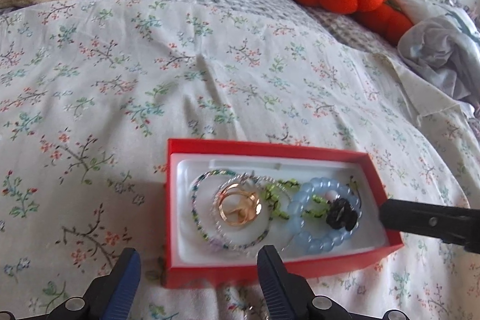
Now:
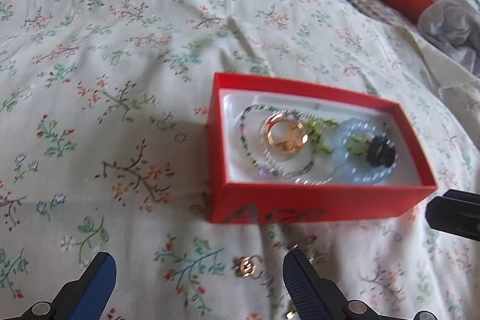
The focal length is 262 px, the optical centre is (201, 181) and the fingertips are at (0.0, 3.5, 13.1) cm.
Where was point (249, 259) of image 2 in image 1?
out of view
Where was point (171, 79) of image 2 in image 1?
[132, 134]
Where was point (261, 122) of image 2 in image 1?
[214, 191]
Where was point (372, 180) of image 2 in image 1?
[331, 244]
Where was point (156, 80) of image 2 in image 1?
[116, 136]
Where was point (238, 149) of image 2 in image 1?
[189, 222]
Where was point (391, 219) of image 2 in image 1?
[355, 272]
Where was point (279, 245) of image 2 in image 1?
[235, 307]
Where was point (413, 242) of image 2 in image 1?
[378, 292]
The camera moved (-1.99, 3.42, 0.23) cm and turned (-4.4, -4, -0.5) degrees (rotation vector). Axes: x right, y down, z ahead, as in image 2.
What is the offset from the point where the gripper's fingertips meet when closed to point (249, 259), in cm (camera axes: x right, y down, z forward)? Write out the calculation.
Same point in image 1: out of view, so can't triangulate
Depth ≈ 17.2 cm
Right of the camera ≈ 3.3 cm
Down from the camera ≈ 5.4 cm
Offset = (right, down, depth) - fingertips = (3.3, 5.4, 17.2) - (0.0, 3.5, 13.1) = (3.3, 1.9, 4.1) cm
If I closed now, would that point be between the fingertips? no
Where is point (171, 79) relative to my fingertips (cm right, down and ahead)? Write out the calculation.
Same point in image 1: (132, 134)
Lens distortion: too large to triangulate
Depth ≈ 23.6 cm
Right of the camera ≈ -2.9 cm
Down from the camera ≈ -9.7 cm
Offset = (right, down, depth) - fingertips = (-2.9, -9.7, 23.6) - (0.0, 3.5, 13.1) = (-2.9, -13.2, 10.5) cm
If I closed now, would that point be between the fingertips? no
